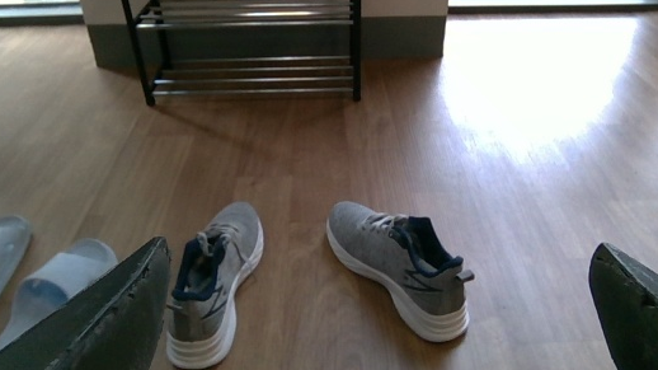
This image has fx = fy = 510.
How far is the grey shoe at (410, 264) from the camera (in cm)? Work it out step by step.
Real size ≈ 24.1 cm
Opposite edges: (345, 202), (467, 319)
Size in pixels = √((467 − 345)² + (319 − 202)²) = 169 px
Depth = focal length × real size / size in pixels = 510 × 24.1 / 169 = 72.7 cm
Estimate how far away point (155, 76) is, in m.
1.319
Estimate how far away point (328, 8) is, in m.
1.301
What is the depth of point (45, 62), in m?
1.389
